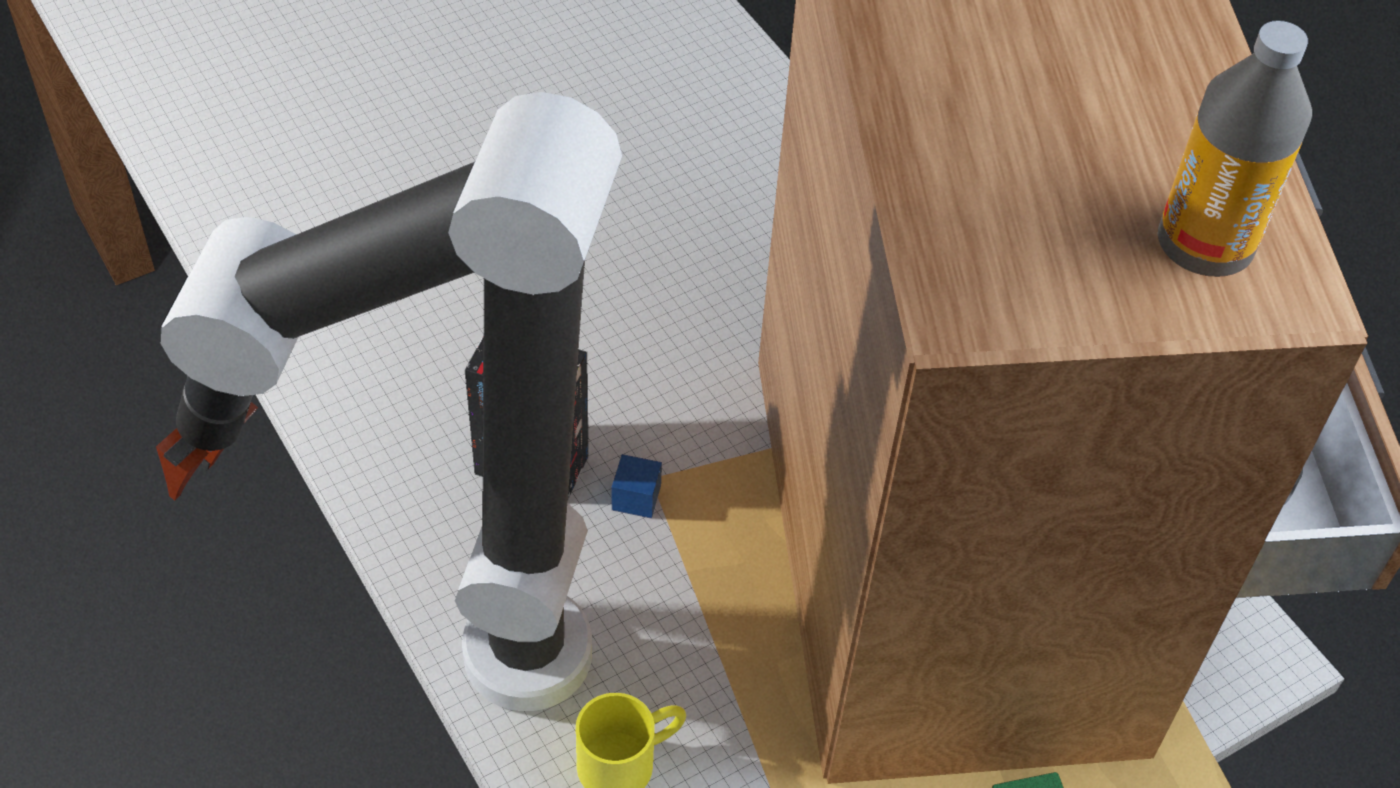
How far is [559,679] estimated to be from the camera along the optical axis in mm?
1741

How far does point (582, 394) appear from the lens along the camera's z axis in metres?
1.833

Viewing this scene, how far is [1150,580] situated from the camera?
148.8 cm

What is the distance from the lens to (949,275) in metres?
1.287

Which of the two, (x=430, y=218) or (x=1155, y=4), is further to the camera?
(x=1155, y=4)

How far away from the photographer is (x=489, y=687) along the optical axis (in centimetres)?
173.7

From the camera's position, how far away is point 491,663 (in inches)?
68.83

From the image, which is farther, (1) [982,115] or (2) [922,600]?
(2) [922,600]

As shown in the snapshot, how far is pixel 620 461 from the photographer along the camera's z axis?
6.189 ft

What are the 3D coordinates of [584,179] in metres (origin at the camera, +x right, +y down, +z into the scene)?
(-0.077, -0.143, 1.247)

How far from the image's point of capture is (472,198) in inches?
48.08

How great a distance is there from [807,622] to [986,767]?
0.213 m

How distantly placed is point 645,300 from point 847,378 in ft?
2.064

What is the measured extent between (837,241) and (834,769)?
1.681 feet

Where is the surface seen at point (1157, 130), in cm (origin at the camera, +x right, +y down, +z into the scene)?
(33.9, -19.5, 138.2)

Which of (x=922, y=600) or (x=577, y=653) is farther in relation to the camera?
(x=577, y=653)

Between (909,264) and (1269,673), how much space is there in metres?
0.757
